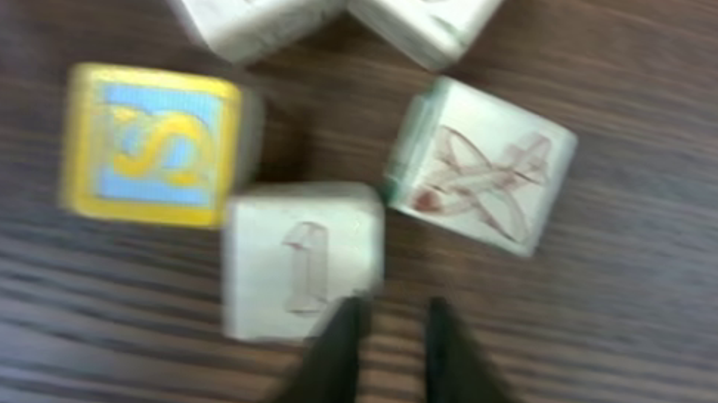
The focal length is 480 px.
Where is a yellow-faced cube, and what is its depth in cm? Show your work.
Pixel: (152, 124)
Endpoints: (148, 221), (164, 71)
Size in pixels = sqrt((164 - 148)**2 + (221 - 71)**2) = 151 px
Actual size ~ 2.9 cm
Distance from the camera = focal length * actual size / size in pixels = 480 * 2.9 / 151 = 9.2 cm
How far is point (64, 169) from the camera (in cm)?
12.0
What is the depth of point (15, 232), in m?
0.120
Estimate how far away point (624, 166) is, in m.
0.135
